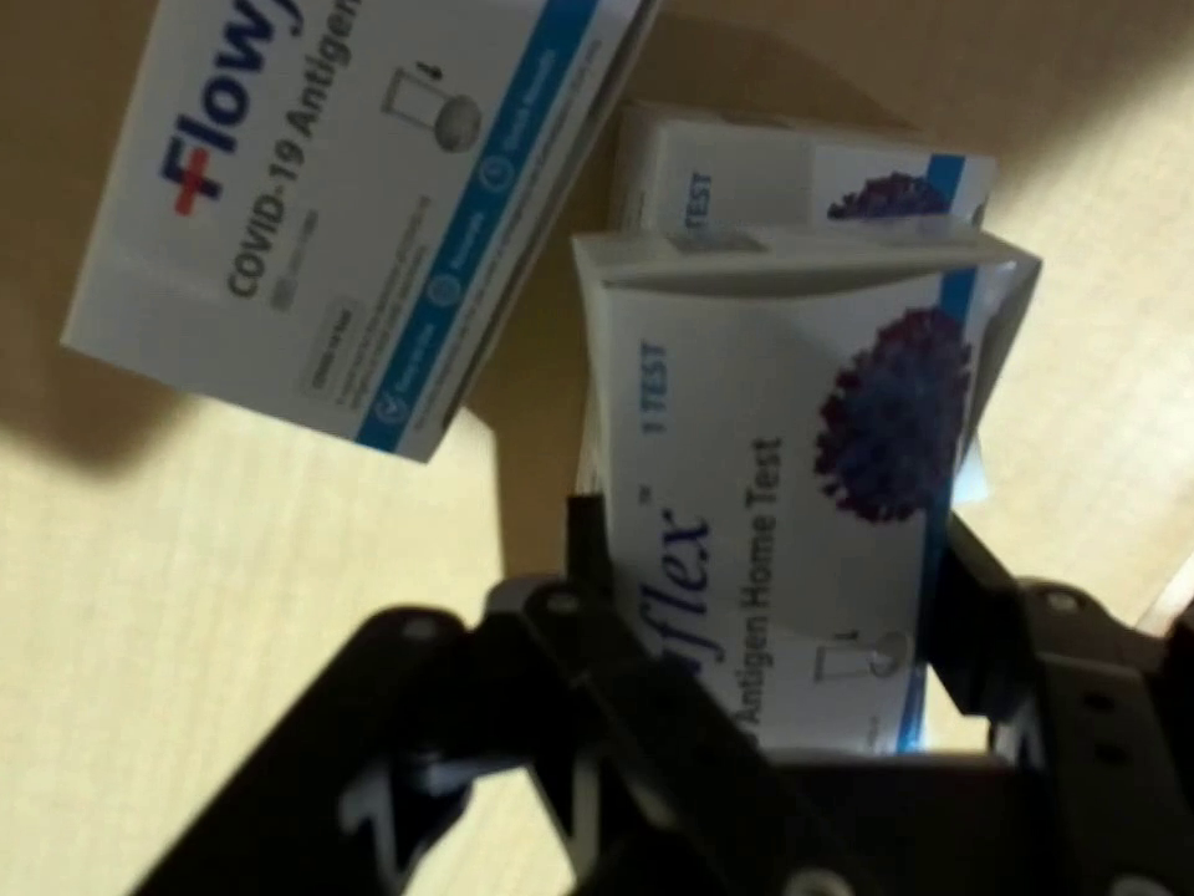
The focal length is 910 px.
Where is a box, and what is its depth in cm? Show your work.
Position in the image: (358, 138)
Endpoints: (131, 106), (543, 233)
Size in the image = √((543 - 131)² + (233 - 106)²) = 431 px
Physical size ≈ 6.6 cm
Depth = focal length × physical size / size in the image = 910 × 6.6 / 431 = 13.9 cm
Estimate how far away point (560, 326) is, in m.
0.198
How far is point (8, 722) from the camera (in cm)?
21.8
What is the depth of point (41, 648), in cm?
21.0
